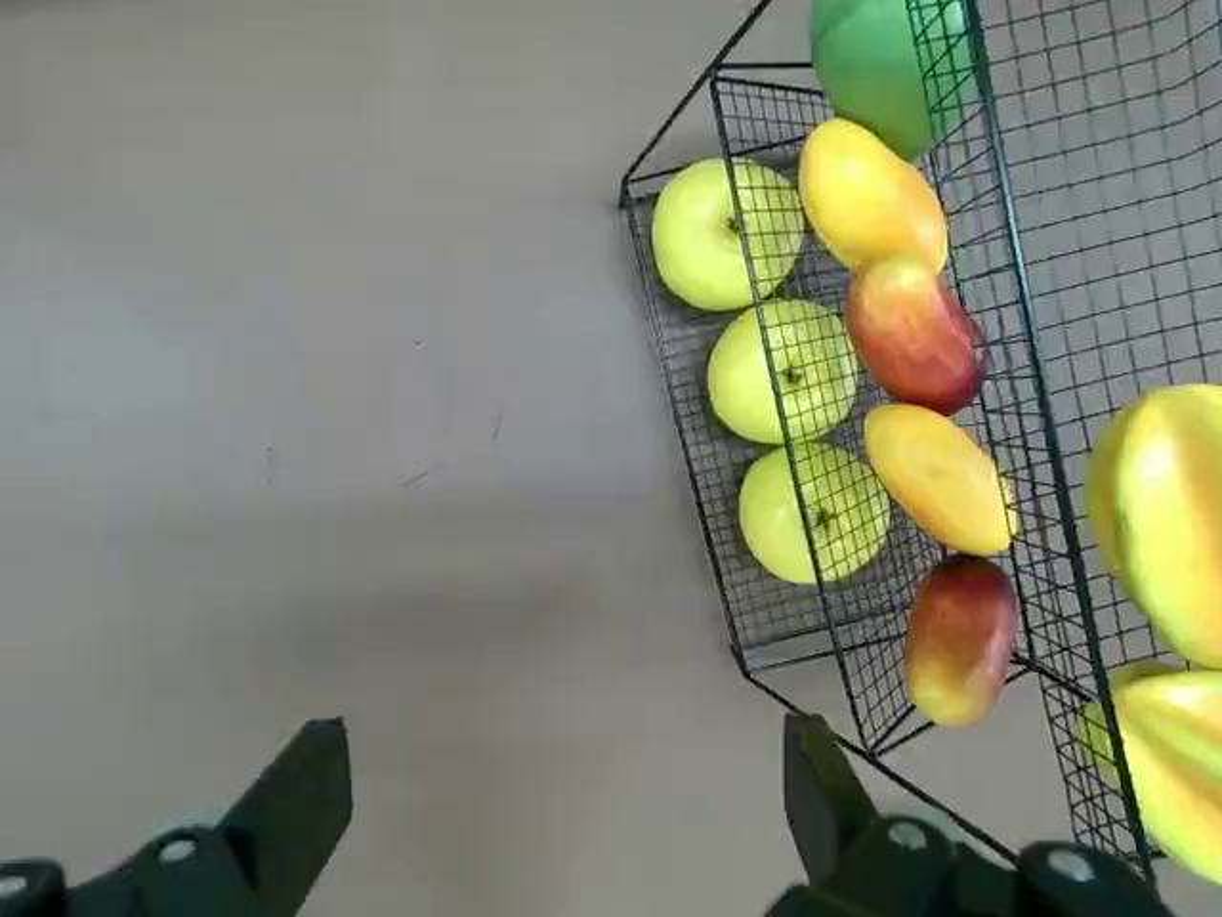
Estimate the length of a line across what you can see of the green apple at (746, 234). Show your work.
Actual span ≈ 10.9 cm
Edges: (652, 234), (802, 234)
Apparent span = 802 - 652 = 150 px
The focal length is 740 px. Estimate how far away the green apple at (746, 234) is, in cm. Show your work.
Depth = focal length · actual span / apparent span = 740 · 10.9 / 150 = 53.8 cm
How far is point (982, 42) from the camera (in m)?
0.230
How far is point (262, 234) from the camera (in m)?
0.612
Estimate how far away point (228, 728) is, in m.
0.641
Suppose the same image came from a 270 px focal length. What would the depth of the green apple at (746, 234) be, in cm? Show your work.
Depth = focal length · actual span / apparent span = 270 · 10.9 / 150 = 19.6 cm
